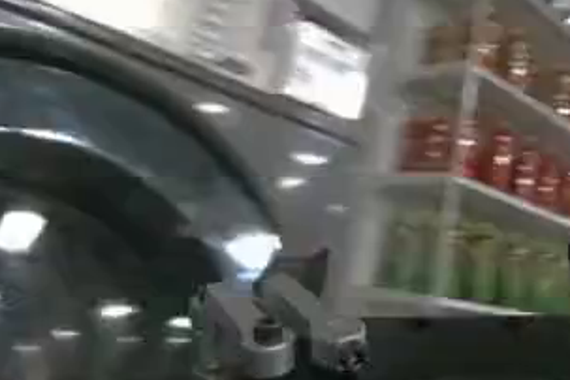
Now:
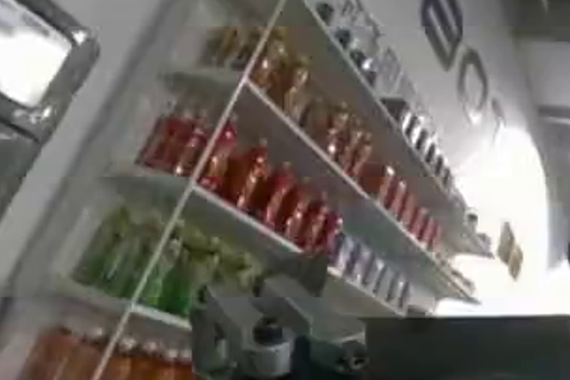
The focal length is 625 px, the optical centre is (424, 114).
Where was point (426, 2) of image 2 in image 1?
out of view
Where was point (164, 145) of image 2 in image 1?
[413, 148]
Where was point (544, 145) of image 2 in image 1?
out of view
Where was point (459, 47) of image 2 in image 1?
out of view
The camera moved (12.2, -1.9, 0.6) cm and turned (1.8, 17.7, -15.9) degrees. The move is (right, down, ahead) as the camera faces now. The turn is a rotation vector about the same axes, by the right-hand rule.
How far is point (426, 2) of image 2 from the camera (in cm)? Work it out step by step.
Same point in image 1: out of view, so can't triangulate
Depth by eye ≈ 353.5 cm
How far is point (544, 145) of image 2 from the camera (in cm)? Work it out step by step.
Same point in image 1: out of view, so can't triangulate
Depth by eye ≈ 659.6 cm
